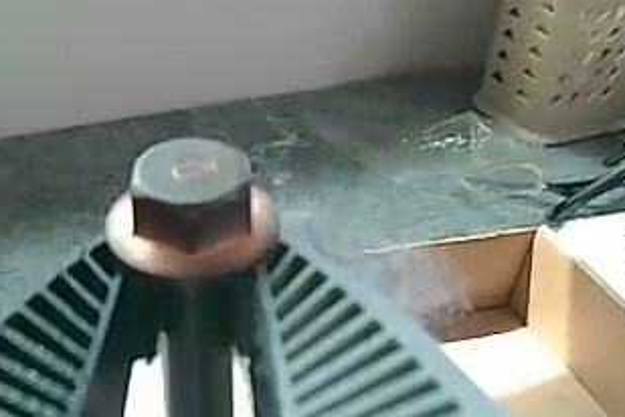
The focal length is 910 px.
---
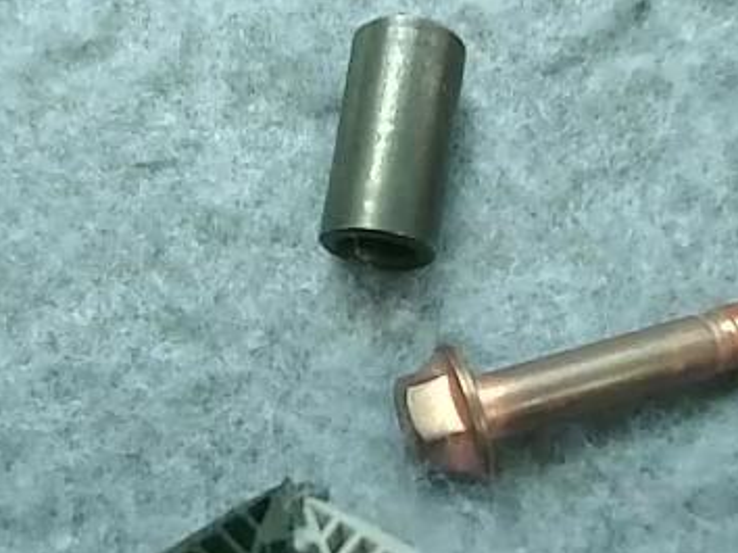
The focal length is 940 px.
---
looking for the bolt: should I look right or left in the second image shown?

Right

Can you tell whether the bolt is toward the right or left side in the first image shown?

Left

